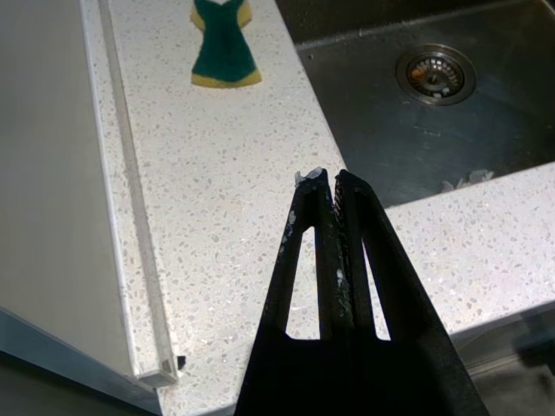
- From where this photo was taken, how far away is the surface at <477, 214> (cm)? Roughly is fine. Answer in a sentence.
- The depth at the surface at <477, 214> is 36 cm.
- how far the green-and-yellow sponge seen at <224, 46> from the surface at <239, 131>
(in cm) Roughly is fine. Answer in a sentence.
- Going straight from the green-and-yellow sponge seen at <224, 46> to the surface at <239, 131> covers 8 cm.
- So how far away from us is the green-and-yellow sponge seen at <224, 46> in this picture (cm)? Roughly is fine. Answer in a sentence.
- The picture puts the green-and-yellow sponge seen at <224, 46> at a depth of 43 cm.
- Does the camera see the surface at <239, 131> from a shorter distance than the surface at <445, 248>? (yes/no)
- no
